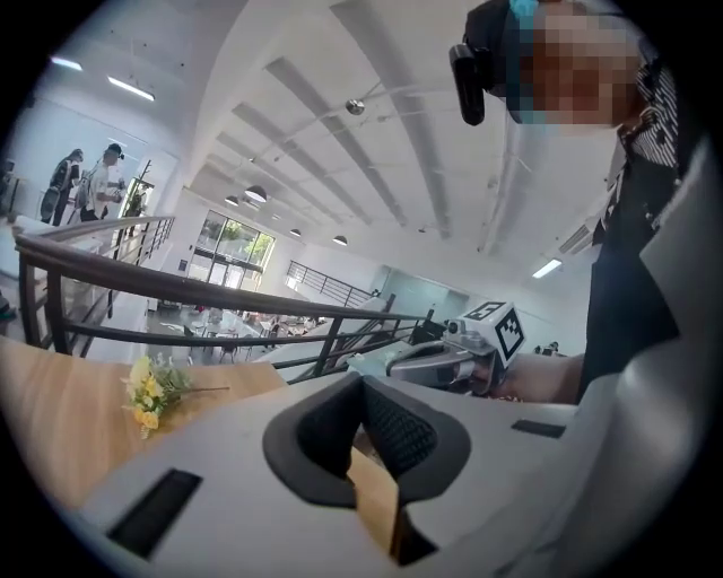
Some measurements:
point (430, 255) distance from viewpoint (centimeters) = 519
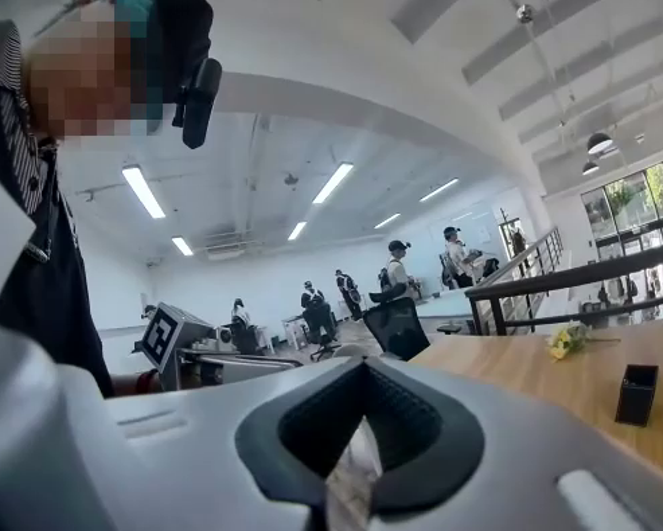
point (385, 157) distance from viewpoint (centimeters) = 375
